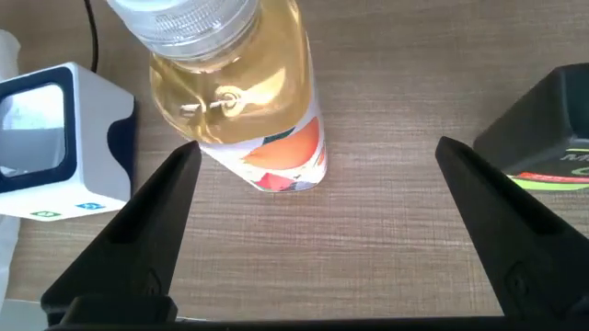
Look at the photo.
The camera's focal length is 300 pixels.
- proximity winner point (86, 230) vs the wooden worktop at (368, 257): wooden worktop at (368, 257)
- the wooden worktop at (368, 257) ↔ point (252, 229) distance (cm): 9.7
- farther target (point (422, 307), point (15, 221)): point (15, 221)
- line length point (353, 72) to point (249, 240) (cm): 17.7
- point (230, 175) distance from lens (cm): 27.1
